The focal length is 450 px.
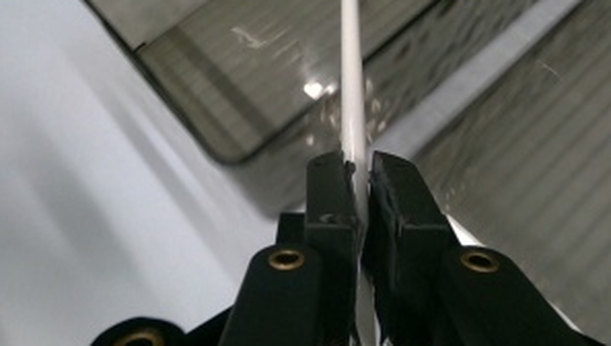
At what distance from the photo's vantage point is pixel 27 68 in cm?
29.1

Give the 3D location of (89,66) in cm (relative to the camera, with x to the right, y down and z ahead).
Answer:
(-13.9, -6.8, 28.5)

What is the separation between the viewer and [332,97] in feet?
0.544

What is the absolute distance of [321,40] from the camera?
264mm

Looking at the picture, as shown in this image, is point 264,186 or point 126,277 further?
point 126,277

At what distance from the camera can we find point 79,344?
21.8cm

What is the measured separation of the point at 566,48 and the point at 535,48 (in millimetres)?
15

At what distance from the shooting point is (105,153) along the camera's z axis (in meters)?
0.258

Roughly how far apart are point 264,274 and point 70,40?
294 mm

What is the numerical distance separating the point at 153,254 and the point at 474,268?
0.637 ft

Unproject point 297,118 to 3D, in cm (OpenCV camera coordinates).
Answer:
(-0.3, -1.9, 15.8)

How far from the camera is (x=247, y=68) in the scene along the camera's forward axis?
26.5cm

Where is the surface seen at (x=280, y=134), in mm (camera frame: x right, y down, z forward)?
(-9, -13, 156)

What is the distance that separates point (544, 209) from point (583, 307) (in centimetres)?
4.5

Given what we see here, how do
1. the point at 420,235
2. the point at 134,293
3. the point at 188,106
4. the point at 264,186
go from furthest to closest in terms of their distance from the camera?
the point at 188,106
the point at 134,293
the point at 264,186
the point at 420,235

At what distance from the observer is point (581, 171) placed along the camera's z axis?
211mm

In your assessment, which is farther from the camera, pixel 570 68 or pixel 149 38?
pixel 149 38

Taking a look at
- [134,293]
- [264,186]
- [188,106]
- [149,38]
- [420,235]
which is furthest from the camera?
[149,38]

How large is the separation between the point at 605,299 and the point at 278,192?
146 mm

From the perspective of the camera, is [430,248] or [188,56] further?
[188,56]

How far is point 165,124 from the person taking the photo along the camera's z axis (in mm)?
259

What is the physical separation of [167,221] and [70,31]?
16.1 centimetres

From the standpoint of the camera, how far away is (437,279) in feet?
0.231
